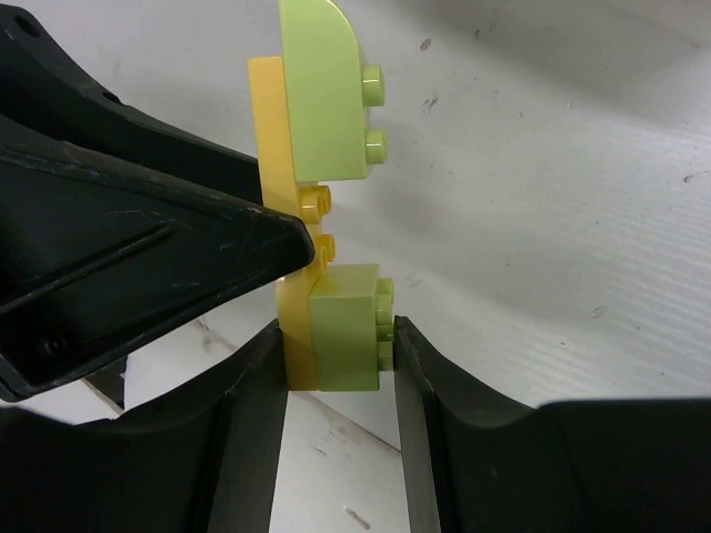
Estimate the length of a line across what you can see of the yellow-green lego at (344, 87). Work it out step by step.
Real span ~ 2.5 cm
Edge pixels: (287, 92), (383, 84)
Span in the image = sqrt((383 - 287)**2 + (92 - 84)**2) = 96 px
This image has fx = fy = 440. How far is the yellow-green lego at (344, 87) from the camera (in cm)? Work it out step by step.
Distance from the camera = focal length * real span / span in the image = 440 * 2.5 / 96 = 11.5 cm
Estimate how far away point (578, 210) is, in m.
0.182
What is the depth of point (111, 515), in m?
0.046
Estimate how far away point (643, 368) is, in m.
0.179
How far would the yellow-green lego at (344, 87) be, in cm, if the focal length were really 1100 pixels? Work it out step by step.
Distance from the camera = focal length * real span / span in the image = 1100 * 2.5 / 96 = 28.6 cm
